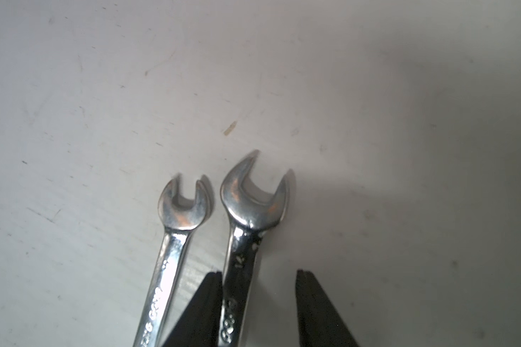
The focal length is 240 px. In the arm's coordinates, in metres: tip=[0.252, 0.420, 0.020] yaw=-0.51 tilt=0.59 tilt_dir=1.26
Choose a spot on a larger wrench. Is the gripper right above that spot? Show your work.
Larger wrench: pixel (255, 202)
Going straight down, the gripper lands at: (258, 277)
Error right in the image ≈ -0.002 m
Error up in the image ≈ 0.030 m
Image right, in the arm's axes = (cos(yaw), sin(yaw)) = (cos(-0.51), sin(-0.51)) = (0.873, -0.488)
Image up, in the arm's axes = (-sin(yaw), cos(yaw)) = (0.488, 0.873)
Move = error right × image right + error up × image up = -0.002 × (0.873, -0.488) + 0.030 × (0.488, 0.873) = (0.013, 0.027) m
Target = tip + move = (0.252, 0.420) + (0.013, 0.027) = (0.265, 0.447) m
Length of the move = √(0.013² + 0.027²) = 0.030 m
Lined up (within 0.02 m)? 0.030 ≥ 0.02, so no
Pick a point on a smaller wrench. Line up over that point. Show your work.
Smaller wrench: pixel (185, 212)
Going straight down, the gripper lands at: (258, 277)
Error right in the image ≈ -0.033 m
Error up in the image ≈ 0.025 m
Image right, in the arm's axes = (cos(yaw), sin(yaw)) = (cos(-0.51), sin(-0.51)) = (0.873, -0.488)
Image up, in the arm's axes = (-sin(yaw), cos(yaw)) = (0.488, 0.873)
Move = error right × image right + error up × image up = -0.033 × (0.873, -0.488) + 0.025 × (0.488, 0.873) = (-0.017, 0.038) m
Target = tip + move = (0.252, 0.420) + (-0.017, 0.038) = (0.235, 0.458) m
Length of the move = √((-0.017)² + 0.038²) = 0.042 m
Lined up to begin with (within 0.02 m)? 0.042 ≥ 0.02, so no
